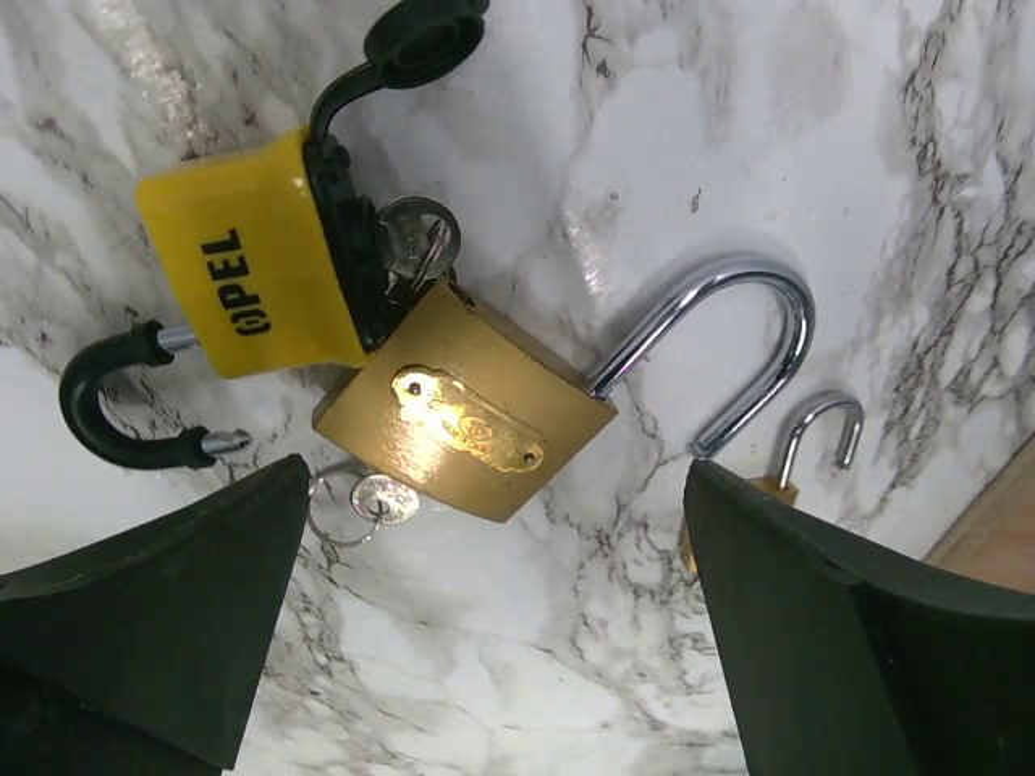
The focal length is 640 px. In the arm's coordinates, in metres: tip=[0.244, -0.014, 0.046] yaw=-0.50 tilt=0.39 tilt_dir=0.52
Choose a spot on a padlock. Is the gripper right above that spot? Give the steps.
Padlock: pixel (464, 408)
Going straight down, the gripper lands at: (481, 429)
Gap right in the picture ≈ -0.004 m
Gap up in the picture ≈ 0.007 m
Picture right, in the arm's axes = (cos(yaw), sin(yaw)) = (cos(-0.50), sin(-0.50)) = (0.878, -0.479)
Picture up, in the arm's axes = (-sin(yaw), cos(yaw)) = (0.479, 0.878)
Move = gap right × picture right + gap up × picture up = -0.004 × (0.878, -0.479) + 0.007 × (0.479, 0.878) = (0.000, 0.008) m
Target = tip + move = (0.244, -0.014) + (0.000, 0.008) = (0.244, -0.006) m
Length of the move = √(0.000² + 0.008²) = 0.008 m
Lined up (within 0.02 m)? 0.008 < 0.02, so yes
